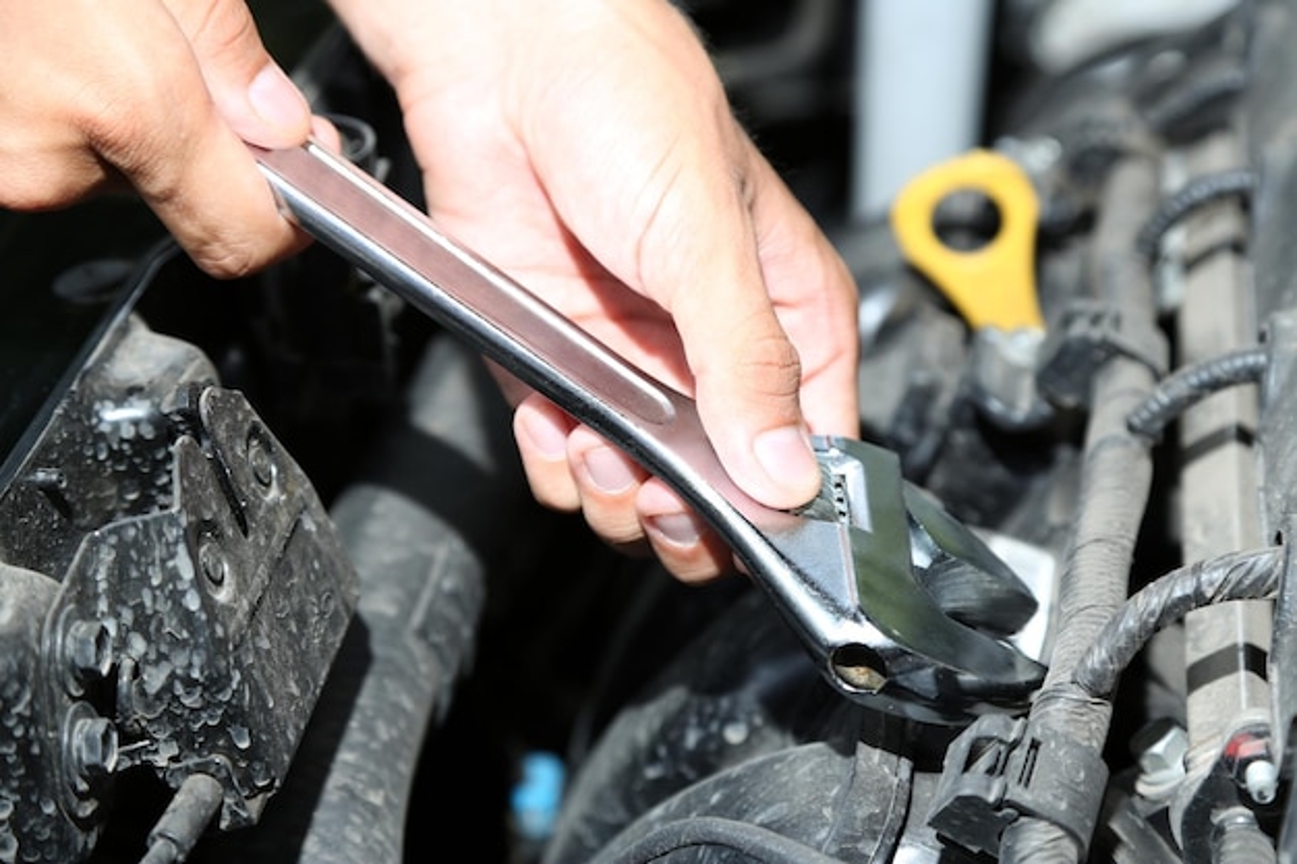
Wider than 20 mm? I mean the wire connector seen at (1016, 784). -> yes
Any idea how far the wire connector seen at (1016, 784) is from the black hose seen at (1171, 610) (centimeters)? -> 5.5 cm
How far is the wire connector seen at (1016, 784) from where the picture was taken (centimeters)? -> 52.7 cm
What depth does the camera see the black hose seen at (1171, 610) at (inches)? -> 21.4 in
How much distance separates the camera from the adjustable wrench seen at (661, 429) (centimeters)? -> 60.2 cm
